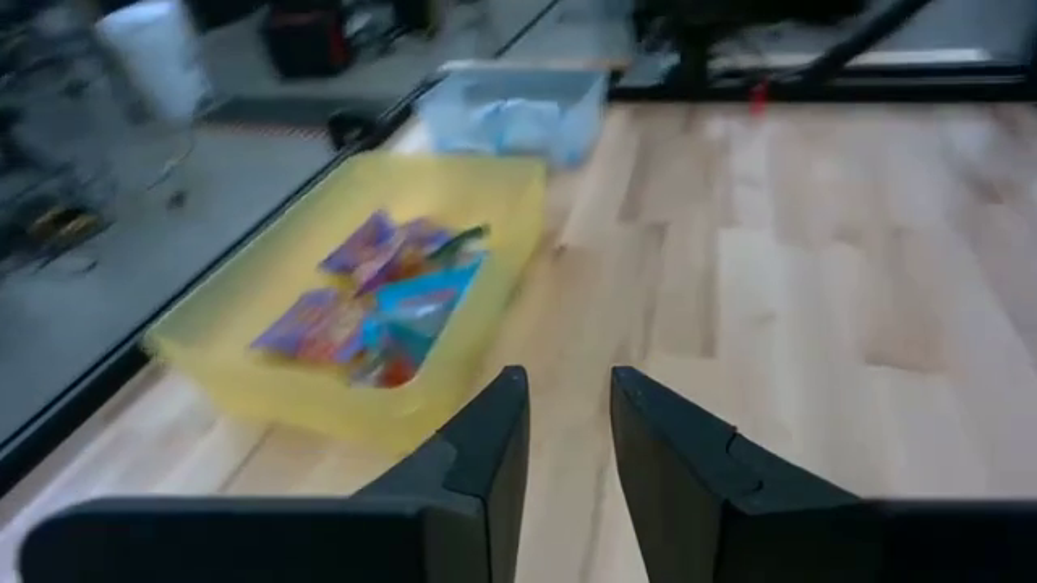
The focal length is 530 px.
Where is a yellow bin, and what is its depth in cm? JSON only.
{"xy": [465, 191], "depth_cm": 47.2}
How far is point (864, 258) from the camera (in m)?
0.395
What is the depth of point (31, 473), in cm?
32.8
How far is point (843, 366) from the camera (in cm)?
32.1
